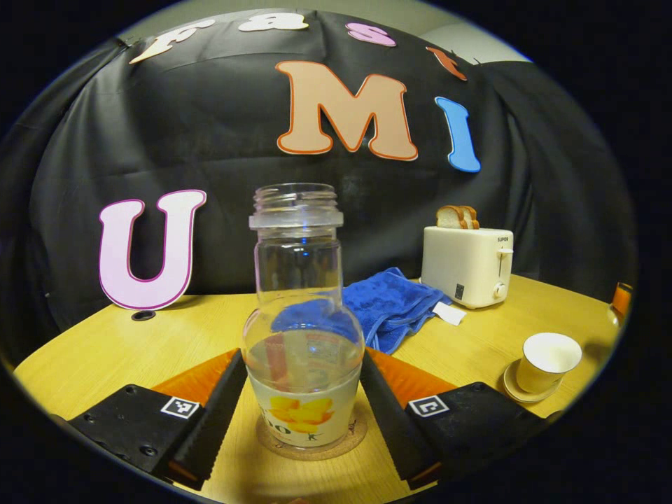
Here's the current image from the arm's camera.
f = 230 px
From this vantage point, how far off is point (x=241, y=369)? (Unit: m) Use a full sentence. The distance between the camera and point (x=241, y=369) comes out to 0.115 m.
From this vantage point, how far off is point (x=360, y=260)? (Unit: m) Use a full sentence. The distance between the camera and point (x=360, y=260) comes out to 0.654 m.
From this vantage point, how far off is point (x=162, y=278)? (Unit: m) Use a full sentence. The distance between the camera and point (x=162, y=278) comes out to 0.411 m.
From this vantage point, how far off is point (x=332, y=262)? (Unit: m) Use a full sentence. The distance between the camera and point (x=332, y=262) comes out to 0.103 m.
